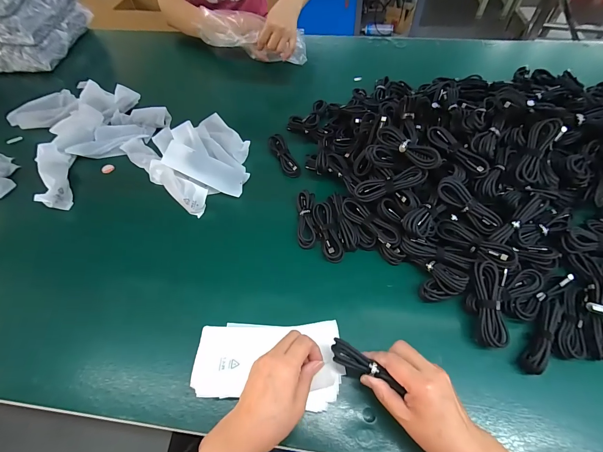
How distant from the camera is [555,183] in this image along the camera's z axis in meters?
0.458

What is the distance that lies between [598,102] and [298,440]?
814mm

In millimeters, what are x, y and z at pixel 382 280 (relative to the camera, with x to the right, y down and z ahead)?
(127, 86, 464)

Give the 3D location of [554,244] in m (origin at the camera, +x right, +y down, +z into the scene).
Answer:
(0.402, 0.030, 0.467)

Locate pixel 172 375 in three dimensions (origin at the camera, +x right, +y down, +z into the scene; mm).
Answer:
(-174, 202, 397)

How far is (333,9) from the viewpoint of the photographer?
206.9cm

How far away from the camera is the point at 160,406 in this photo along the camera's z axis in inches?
14.67

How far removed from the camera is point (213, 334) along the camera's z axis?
39.4 cm

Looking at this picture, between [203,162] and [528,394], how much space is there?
60.9cm

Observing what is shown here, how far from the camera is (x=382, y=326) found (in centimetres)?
42.3

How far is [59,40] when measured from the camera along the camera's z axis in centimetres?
85.0

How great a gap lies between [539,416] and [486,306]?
0.133 metres

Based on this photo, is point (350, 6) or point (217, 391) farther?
point (350, 6)

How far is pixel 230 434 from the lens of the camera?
0.287m

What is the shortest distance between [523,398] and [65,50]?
4.342 feet

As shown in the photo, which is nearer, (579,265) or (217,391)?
(217,391)

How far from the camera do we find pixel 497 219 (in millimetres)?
440

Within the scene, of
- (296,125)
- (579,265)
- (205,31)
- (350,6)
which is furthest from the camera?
(350,6)

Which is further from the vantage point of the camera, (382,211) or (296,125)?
(296,125)

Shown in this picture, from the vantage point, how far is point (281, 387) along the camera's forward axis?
0.300 metres

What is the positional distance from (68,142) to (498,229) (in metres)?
0.816

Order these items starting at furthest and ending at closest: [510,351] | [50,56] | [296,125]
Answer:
[50,56]
[296,125]
[510,351]

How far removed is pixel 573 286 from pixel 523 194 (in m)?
0.149
